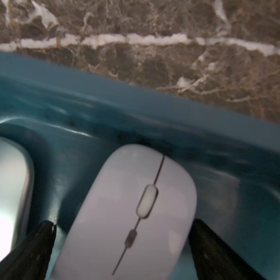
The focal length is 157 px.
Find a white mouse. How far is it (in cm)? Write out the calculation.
Pixel: (129, 212)
Opposite edges: (81, 205), (182, 249)
Size in pixels = sqrt((182 - 81)**2 + (249 - 205)**2) = 110 px
True size ~ 5.2 cm
Depth = focal length * true size / size in pixels = 157 * 5.2 / 110 = 7.4 cm
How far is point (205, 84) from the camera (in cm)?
9.8
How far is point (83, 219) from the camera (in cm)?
7.4
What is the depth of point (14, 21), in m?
0.102
